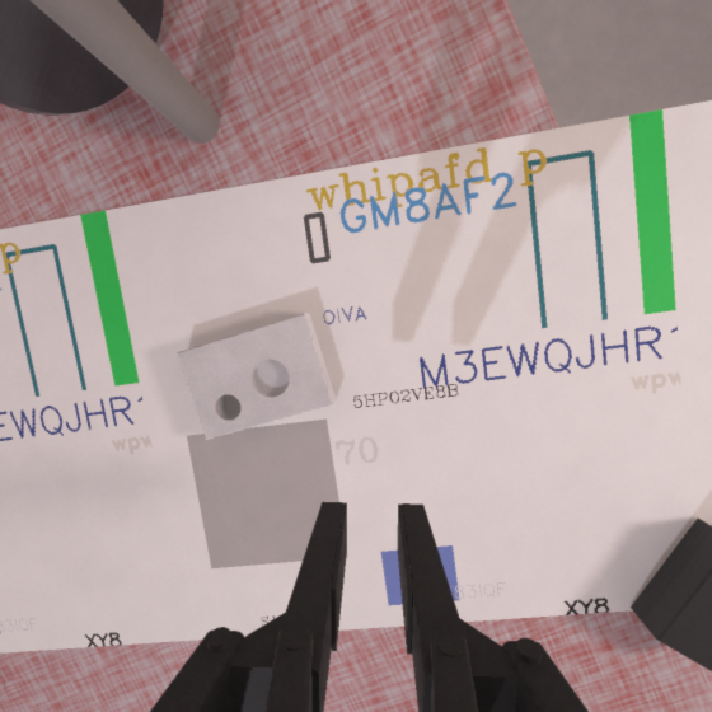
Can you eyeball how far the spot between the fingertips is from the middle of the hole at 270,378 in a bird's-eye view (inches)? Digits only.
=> 2.5
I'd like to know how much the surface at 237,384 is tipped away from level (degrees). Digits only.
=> 0
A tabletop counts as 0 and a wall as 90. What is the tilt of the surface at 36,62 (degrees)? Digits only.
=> 90
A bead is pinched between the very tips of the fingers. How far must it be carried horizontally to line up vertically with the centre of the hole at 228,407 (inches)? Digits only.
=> 2.9
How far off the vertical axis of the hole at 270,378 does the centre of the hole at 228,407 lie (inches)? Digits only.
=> 1.0
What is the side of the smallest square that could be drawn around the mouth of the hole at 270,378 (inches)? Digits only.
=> 0.7
